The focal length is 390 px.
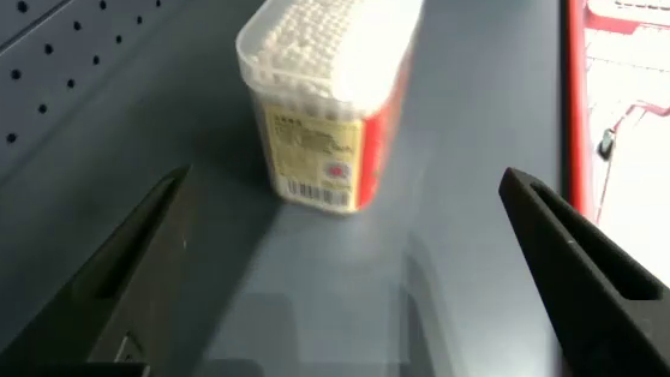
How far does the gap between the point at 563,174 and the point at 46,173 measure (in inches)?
11.90

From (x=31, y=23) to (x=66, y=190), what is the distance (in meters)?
0.102

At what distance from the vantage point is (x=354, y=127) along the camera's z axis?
0.143 metres

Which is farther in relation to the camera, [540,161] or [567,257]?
[540,161]

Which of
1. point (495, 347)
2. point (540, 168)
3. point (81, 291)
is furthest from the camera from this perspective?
point (540, 168)

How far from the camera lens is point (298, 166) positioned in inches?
6.84

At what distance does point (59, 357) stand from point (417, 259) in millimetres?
148

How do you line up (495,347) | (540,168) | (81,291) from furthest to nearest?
(540,168), (495,347), (81,291)

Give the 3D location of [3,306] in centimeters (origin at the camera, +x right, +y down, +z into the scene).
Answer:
(-16.4, 5.8, 18.6)

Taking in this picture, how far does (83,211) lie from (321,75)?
0.171 m

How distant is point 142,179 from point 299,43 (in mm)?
141

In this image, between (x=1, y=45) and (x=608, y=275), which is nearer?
(x=608, y=275)

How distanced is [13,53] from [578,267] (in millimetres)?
290

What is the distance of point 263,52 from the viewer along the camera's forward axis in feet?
0.453

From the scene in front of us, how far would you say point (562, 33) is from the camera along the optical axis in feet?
0.971

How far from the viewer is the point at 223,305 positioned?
0.179 meters

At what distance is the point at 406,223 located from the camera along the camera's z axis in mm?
196

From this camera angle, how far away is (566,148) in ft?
0.765

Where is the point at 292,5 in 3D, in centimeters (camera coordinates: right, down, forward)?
(-1.7, -7.0, 15.1)

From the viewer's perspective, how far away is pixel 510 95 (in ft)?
0.825

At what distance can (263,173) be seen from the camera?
22.1cm

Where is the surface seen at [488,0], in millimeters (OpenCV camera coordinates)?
(115, -141, 303)

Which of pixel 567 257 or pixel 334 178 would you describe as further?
pixel 334 178
